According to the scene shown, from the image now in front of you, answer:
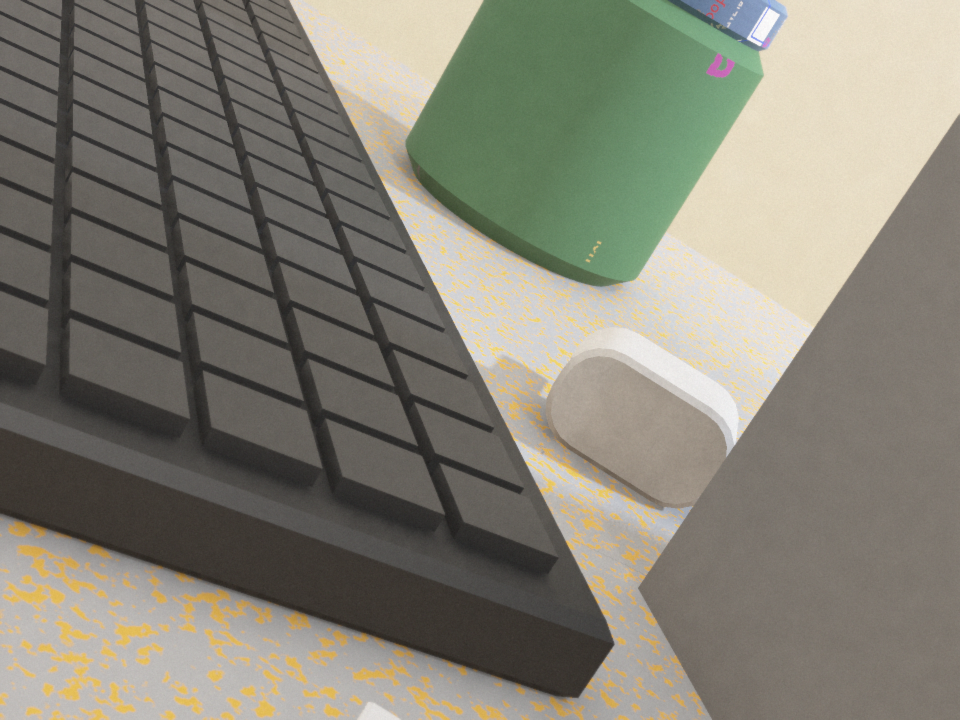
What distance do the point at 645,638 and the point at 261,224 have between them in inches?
4.11

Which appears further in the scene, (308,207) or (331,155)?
(331,155)

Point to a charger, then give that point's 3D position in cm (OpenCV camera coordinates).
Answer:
[642, 416], at (3.3, 1.1, 30.3)

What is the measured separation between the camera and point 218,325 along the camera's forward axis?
0.723ft

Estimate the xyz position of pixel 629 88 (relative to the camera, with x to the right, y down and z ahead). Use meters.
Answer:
(0.042, -0.075, 0.415)

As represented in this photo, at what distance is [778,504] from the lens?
9.40 inches

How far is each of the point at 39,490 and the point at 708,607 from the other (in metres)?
0.115

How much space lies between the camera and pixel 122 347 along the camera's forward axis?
19.6 centimetres

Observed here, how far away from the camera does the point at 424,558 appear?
19.7 cm

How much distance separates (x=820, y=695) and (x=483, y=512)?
5.5cm

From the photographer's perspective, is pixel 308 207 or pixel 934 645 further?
pixel 308 207

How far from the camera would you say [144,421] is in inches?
7.36

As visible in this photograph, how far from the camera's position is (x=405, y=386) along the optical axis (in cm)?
24.1

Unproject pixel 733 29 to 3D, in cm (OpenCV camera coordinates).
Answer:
(7.1, -9.3, 41.9)

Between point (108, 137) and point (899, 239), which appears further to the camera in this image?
point (108, 137)

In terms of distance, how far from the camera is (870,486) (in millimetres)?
222

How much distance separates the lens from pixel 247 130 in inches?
12.99
